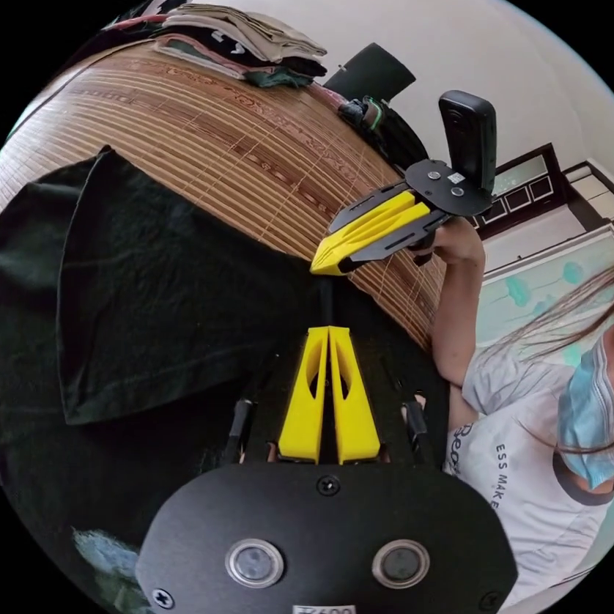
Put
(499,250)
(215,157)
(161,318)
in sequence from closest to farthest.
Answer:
(161,318) < (215,157) < (499,250)

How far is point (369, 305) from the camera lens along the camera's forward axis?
0.278 m

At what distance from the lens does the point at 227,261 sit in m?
0.187

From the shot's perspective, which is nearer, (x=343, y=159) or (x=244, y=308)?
(x=244, y=308)

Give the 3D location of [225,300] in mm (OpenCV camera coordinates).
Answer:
(-73, -7, 178)

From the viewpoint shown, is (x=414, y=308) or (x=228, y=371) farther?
(x=414, y=308)

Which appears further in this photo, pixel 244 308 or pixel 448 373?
pixel 448 373

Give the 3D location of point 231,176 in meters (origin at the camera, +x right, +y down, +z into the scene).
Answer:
(-0.101, -0.172, 0.235)

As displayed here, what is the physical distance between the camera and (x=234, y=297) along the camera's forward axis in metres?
0.183

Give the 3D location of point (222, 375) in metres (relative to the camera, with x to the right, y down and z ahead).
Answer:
(-0.072, 0.056, 0.160)

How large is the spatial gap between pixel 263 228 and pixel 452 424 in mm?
524

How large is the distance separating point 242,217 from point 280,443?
0.784 feet

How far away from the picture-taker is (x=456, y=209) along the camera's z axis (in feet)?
0.538

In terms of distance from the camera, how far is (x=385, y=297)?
1.056ft

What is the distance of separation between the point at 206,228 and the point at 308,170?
0.214 meters

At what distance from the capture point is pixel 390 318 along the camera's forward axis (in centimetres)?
29.8

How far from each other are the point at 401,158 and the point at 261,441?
0.848 meters

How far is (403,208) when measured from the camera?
20.1cm

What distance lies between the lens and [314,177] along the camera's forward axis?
306 millimetres

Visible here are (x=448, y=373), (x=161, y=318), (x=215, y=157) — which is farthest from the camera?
(x=448, y=373)

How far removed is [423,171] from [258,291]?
0.792 ft

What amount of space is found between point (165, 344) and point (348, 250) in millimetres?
191

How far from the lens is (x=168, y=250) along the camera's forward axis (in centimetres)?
15.9
